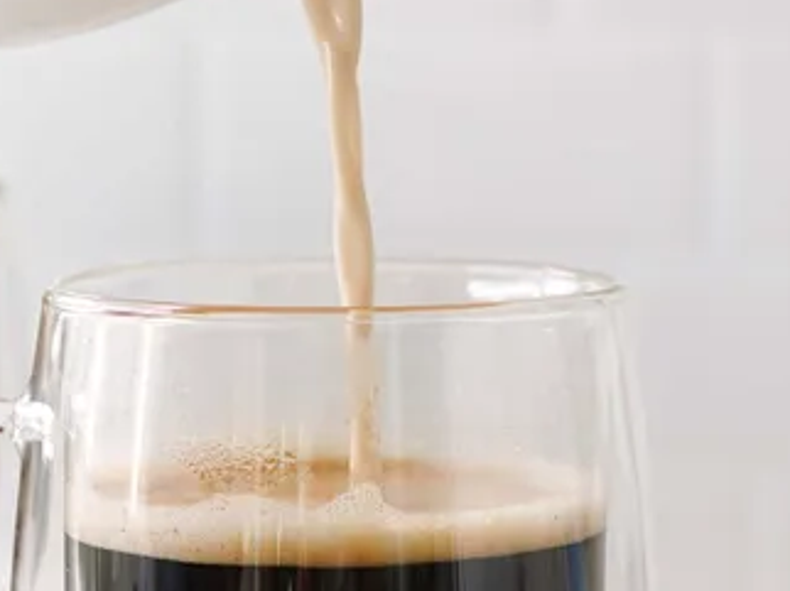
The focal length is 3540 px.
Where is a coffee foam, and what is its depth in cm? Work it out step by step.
Position in the image: (332, 508)
Edges: (67, 513), (602, 513)
Size in pixels = 602 − 67 = 535 px
True size ≈ 7.0 cm
Distance = focal length × true size / size in pixels = 3540 × 7.0 / 535 = 46.3 cm
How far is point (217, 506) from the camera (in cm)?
46.0
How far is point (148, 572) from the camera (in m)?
0.464
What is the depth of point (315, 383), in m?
0.456
